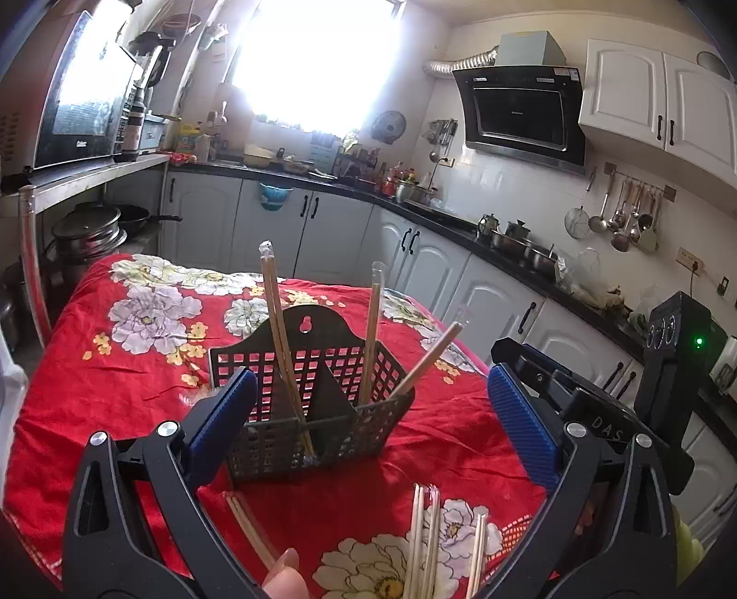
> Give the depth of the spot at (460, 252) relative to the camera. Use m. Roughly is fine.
1.18
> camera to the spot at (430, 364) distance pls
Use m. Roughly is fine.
0.24
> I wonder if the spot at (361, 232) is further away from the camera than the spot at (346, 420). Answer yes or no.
Yes
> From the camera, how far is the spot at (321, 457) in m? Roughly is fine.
0.24
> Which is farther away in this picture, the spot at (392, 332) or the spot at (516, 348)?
spot at (392, 332)
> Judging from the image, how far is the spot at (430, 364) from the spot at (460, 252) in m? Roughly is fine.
1.03
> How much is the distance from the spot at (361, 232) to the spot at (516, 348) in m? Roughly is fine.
1.70
